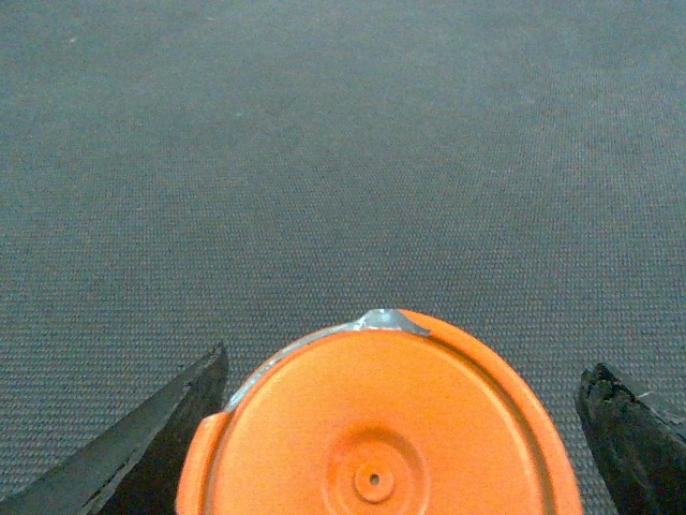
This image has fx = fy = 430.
Does the point at <533, 202> lie beyond 90 mm of the camera?
=> Yes
The point at <385, 374> to the point at <319, 311>, how far, in mm? Tell me briefly.
=> About 84 mm.
From the camera, how far is the point at <511, 328>, in mm? Tell me briefly.
=> I'd say 144 mm.
What depth would a depth sensor at the camera report for the point at <180, 275>, in mm? Tell me briefly.
=> Somewhere near 165 mm.
For this image, determine the depth of the point at <385, 374>. Give it in mm. Tell me briefly.
=> The camera is 70 mm from the point at <385, 374>.
What's the depth to the point at <151, 21>, in mm? Tell me briefly.
=> 344 mm, roughly.
Which object, the point at <430, 493> or the point at <319, 311>, has more distance to the camera? Tell me briefly.
=> The point at <319, 311> is more distant.
